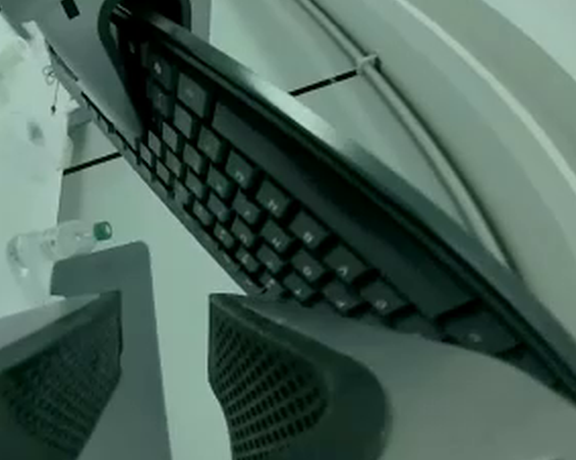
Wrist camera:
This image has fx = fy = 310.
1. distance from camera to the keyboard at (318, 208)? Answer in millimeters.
125 mm.
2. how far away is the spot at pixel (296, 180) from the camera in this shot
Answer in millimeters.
122 mm.
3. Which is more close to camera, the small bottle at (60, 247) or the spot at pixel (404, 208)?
The spot at pixel (404, 208).
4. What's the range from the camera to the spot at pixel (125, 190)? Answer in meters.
0.859 m.
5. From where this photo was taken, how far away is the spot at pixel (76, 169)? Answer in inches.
33.7 in.
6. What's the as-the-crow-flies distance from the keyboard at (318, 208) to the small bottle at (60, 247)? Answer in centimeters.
47.7 cm.
